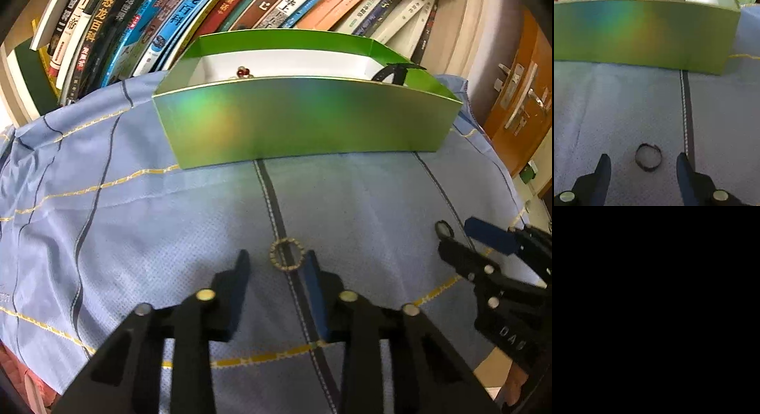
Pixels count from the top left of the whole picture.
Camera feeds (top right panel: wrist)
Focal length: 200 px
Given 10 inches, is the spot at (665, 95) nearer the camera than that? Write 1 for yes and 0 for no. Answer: 1
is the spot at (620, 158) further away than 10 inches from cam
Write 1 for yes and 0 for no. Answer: 0
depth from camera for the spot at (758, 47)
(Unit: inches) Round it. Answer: Around 9 inches
